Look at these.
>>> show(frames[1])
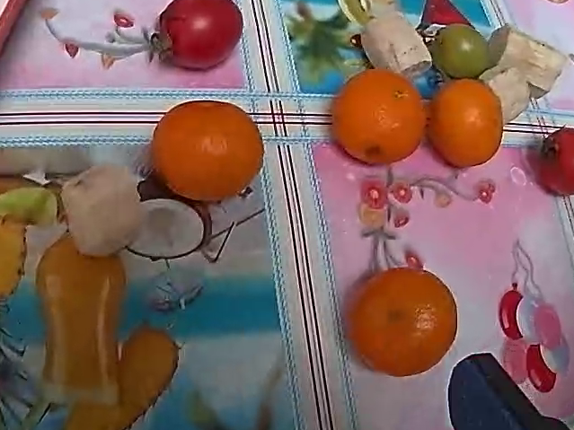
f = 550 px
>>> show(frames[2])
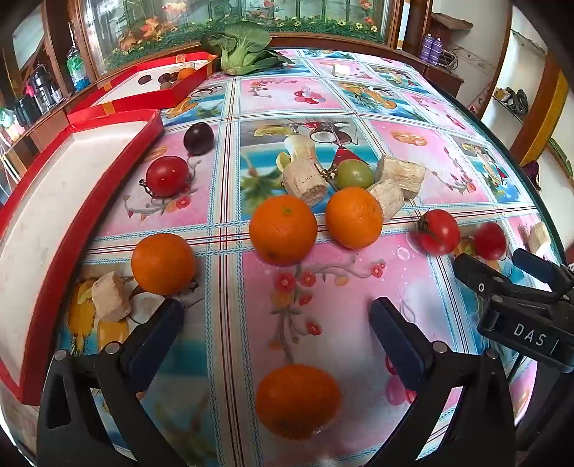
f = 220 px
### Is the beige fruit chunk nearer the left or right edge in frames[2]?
left

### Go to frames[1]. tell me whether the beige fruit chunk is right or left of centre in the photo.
left

